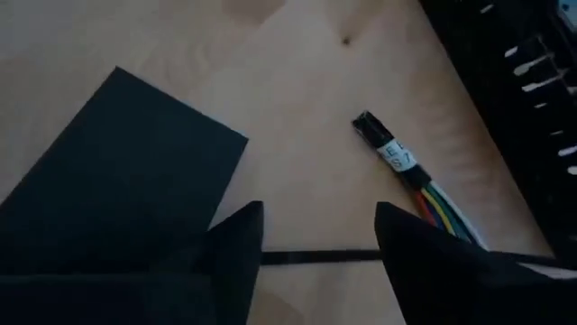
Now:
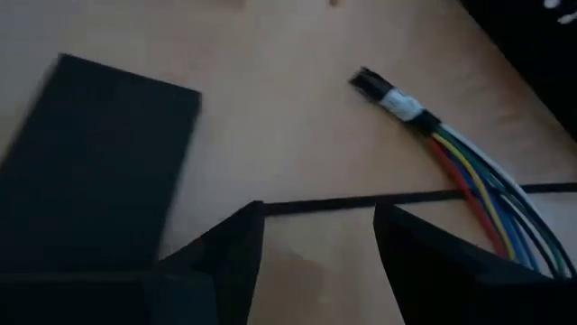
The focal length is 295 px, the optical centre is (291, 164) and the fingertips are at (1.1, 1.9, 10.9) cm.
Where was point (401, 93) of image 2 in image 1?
[399, 145]
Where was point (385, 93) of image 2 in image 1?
[385, 142]
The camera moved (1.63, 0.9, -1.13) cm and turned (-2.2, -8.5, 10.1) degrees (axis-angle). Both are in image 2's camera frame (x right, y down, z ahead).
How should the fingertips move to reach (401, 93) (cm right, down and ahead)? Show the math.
Same point in image 1: (399, 145)
Lens distortion: small
With the camera's turn undone = (399, 145) rotated by (2.2, 8.5, -10.1) degrees = (446, 108)
Parallax in x = 446 - 401 = 45 px
Pixels from centre = 446 - 291 = 155 px
Depth = (focal length · move right - pixels from centre · move ahead) / parallax = (295 · 1.63 - 155 · (-1.13)) / 45 = (480.85 - (-175.15)) / 45 = 656 / 45 = 14.6 cm
Right of the camera = (x - centre x) · depth / focal length = (401 - 291) · 14.6 / 295 = 5.4 cm
Down from the camera = (y - centre y) · depth / focal length = (93 - 164) · 14.6 / 295 = -3.5 cm
From the fingertips = (right, down, depth) - fingertips = (5.4, -3.5, 14.6) - (1.1, 1.9, 10.9) = (4.3, -5.4, 3.7) cm
If I closed now, would that point be between the fingertips? no
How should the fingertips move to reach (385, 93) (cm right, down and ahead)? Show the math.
Same point in image 1: (385, 142)
Lens distortion: small
With the camera's turn undone = (385, 142) rotated by (2.2, 8.5, -10.1) degrees = (429, 108)
Parallax in x = 429 - 385 = 44 px
Pixels from centre = 429 - 291 = 138 px
Depth = (focal length · move right - pixels from centre · move ahead) / parallax = (295 · 1.63 - 138 · (-1.13)) / 44 = (480.85 - (-155.94)) / 44 = 636.79 / 44 = 14.5 cm
Right of the camera = (x - centre x) · depth / focal length = (385 - 291) · 14.5 / 295 = 4.6 cm
Down from the camera = (y - centre y) · depth / focal length = (93 - 164) · 14.5 / 295 = -3.5 cm
From the fingertips = (right, down, depth) - fingertips = (4.6, -3.5, 14.5) - (1.1, 1.9, 10.9) = (3.5, -5.4, 3.6) cm
If I closed now, would that point be between the fingertips? no
